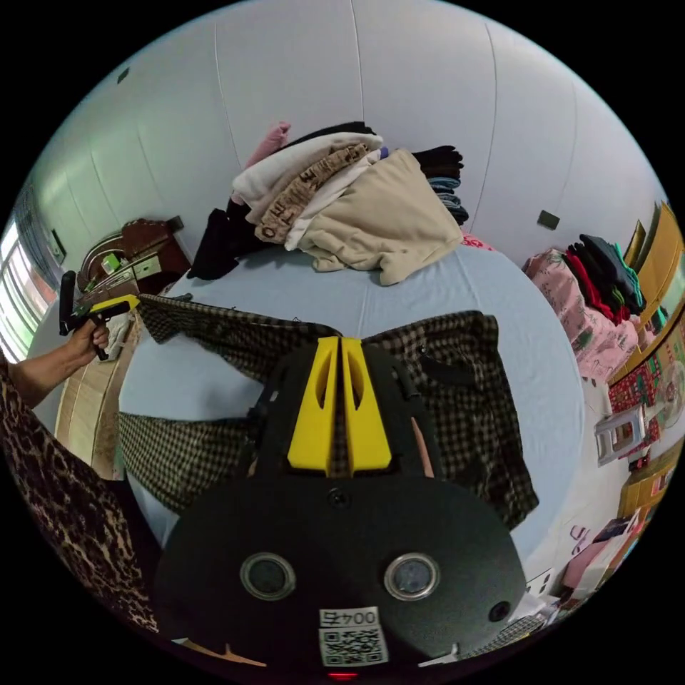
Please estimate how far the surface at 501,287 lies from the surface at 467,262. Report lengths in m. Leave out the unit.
0.143
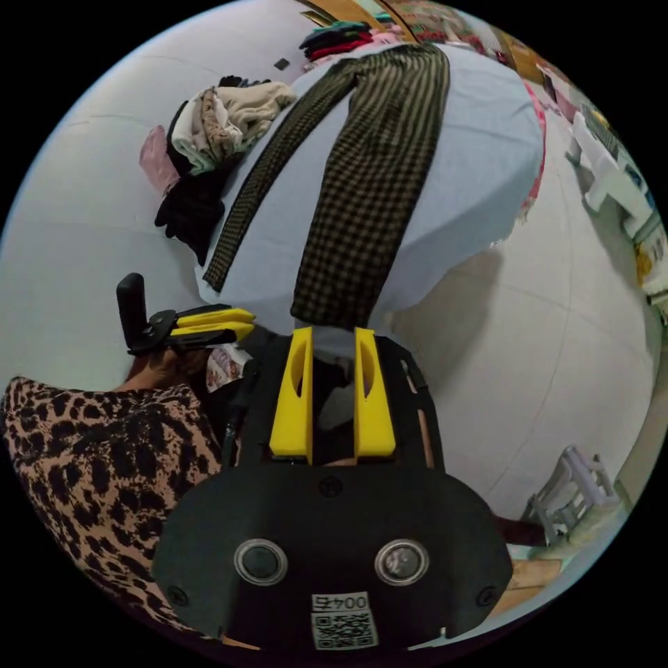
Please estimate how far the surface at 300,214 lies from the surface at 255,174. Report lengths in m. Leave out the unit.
0.368
